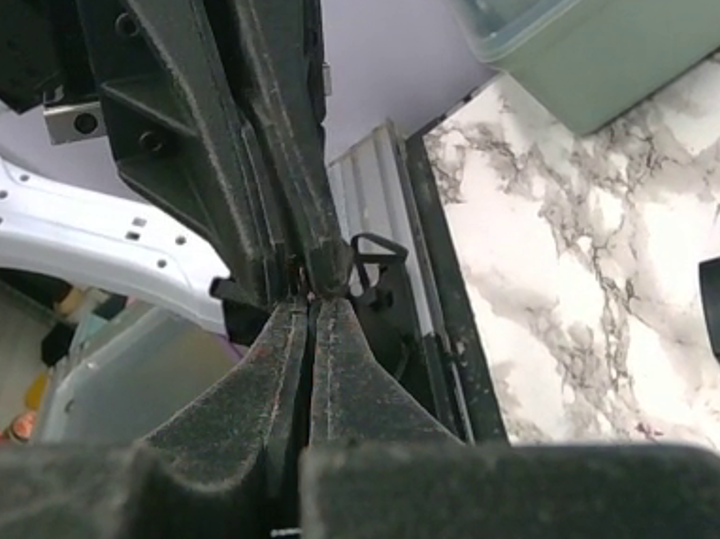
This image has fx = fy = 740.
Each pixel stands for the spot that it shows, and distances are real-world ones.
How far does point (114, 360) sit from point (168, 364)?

~135 mm

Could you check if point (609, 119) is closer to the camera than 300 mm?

no

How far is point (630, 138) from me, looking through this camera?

~501 mm

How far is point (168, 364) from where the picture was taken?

~784 mm

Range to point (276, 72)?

~144 mm

